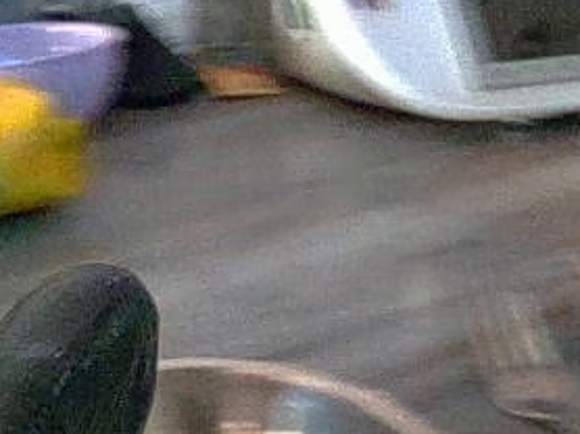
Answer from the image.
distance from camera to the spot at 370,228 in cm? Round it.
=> 40 centimetres
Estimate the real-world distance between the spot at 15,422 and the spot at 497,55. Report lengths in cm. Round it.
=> 48 centimetres
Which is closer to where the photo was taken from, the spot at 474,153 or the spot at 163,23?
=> the spot at 474,153
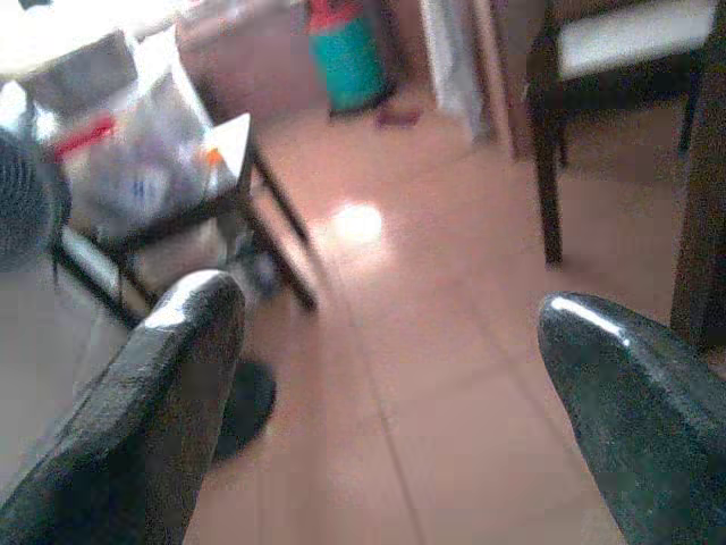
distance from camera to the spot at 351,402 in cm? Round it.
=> 98 centimetres
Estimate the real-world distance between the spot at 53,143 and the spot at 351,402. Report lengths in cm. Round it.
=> 77 centimetres
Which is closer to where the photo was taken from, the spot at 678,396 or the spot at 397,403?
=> the spot at 678,396
